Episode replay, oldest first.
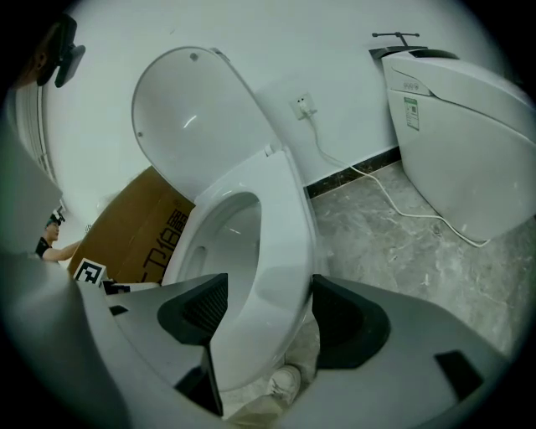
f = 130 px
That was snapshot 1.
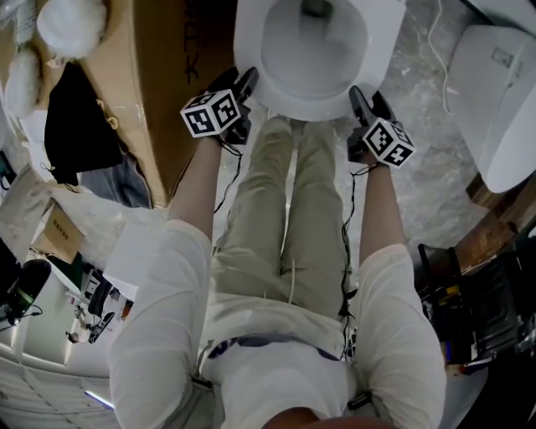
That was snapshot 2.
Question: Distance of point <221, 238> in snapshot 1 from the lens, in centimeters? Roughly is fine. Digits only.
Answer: 38

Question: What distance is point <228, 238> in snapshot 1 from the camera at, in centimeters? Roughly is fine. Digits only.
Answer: 38

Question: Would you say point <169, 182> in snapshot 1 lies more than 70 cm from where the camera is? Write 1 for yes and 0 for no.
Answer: 0

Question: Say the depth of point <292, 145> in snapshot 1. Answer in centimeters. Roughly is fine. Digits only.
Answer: 51

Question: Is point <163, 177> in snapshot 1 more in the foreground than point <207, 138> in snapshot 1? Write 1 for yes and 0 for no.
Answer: 0

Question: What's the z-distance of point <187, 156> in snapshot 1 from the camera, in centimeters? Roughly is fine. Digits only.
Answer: 30

